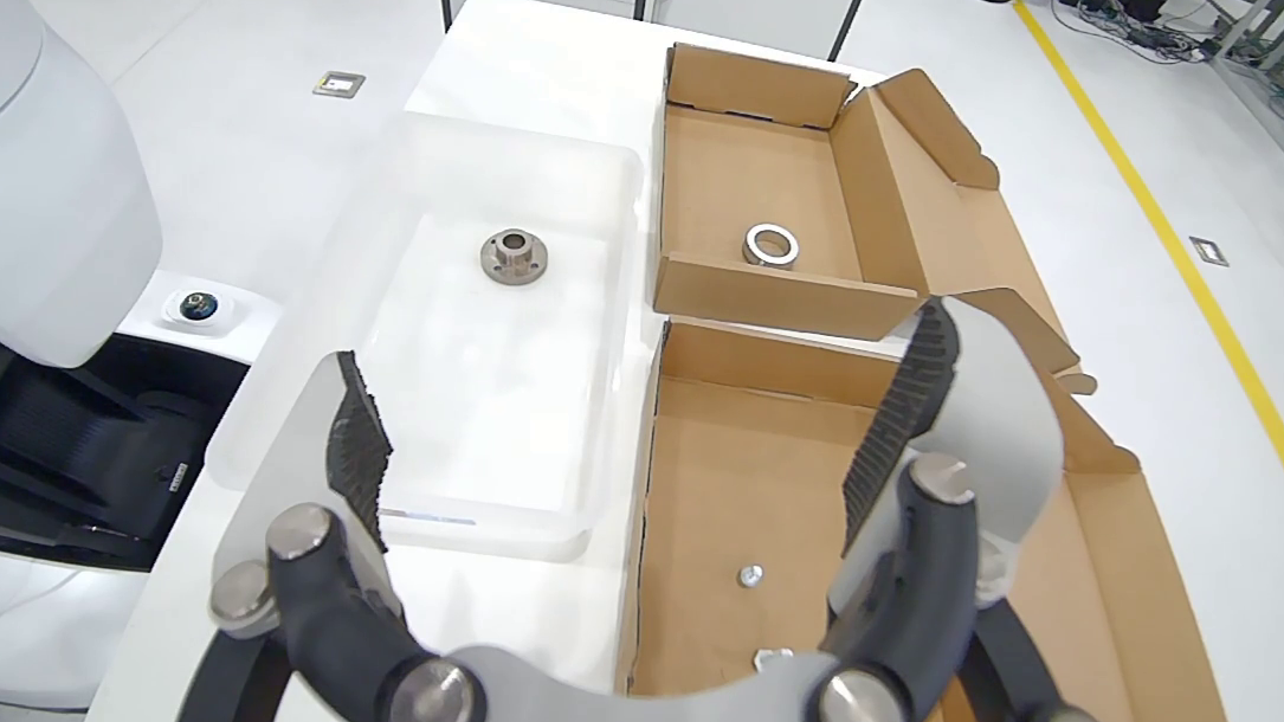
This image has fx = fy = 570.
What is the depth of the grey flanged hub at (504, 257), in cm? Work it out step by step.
Physical size ≈ 5.4 cm
Edge pixels: (479, 257), (547, 257)
Size in the image = 547 - 479 = 68 px
Distance = focal length × physical size / size in the image = 570 × 5.4 / 68 = 45.3 cm
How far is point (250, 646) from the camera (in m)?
0.08
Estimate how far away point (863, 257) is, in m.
0.55
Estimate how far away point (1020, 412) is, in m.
0.09
